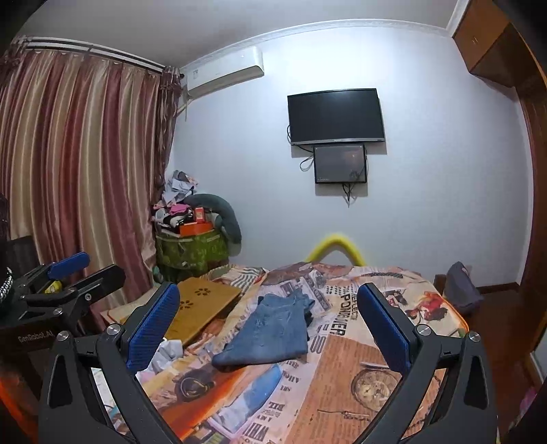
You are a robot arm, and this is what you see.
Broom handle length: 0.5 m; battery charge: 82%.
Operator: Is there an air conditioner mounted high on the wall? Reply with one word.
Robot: Yes
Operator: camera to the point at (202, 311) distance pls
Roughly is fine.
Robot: approximately 3 feet
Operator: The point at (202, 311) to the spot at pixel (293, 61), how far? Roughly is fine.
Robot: approximately 7 feet
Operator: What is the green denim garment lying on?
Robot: The denim garment is blue, not green, and it is lying on a surface covered with colourful printed sheets.
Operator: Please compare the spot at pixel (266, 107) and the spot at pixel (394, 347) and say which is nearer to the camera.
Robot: the spot at pixel (394, 347)
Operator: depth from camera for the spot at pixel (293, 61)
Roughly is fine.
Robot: approximately 5 feet
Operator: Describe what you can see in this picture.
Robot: A room with striped curtains, a wall-mounted screen and an air conditioner, where a blue denim garment lies on a surface covered with printed sheets in front of your gripper's blue-padded fingers.
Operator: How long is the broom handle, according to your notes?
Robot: The broom handle is 0.5 m long.
